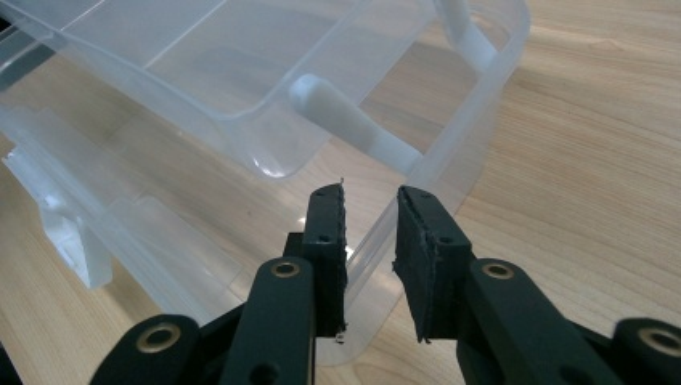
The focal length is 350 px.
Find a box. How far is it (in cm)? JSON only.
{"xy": [191, 196], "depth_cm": 26.7}
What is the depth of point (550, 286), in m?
0.181
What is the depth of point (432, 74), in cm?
27.9
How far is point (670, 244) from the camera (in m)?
0.178
